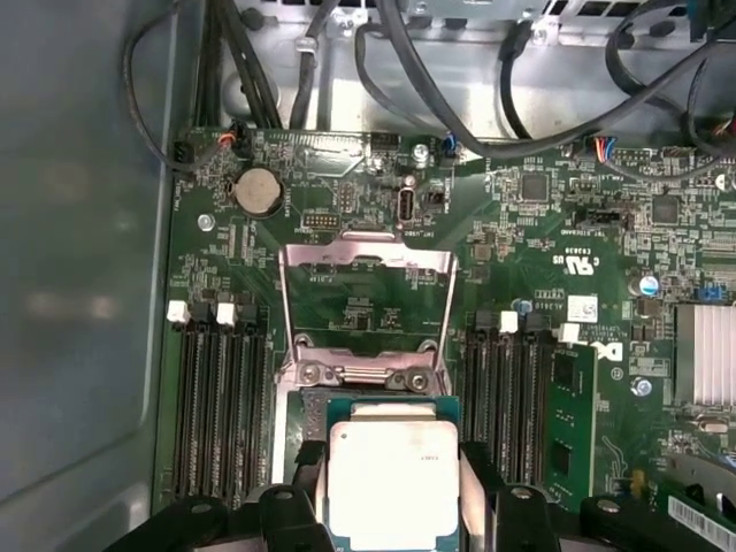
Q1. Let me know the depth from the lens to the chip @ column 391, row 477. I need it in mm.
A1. ~151 mm

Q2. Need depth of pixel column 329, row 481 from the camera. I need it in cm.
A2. ~14.9 cm

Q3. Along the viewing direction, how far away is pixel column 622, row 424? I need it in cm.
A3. ~19.6 cm

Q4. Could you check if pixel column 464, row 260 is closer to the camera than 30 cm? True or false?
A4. true

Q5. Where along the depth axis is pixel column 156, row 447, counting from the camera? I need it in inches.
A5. ~7.8 in

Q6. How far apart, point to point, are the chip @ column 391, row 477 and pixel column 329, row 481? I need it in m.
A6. ~0.021 m

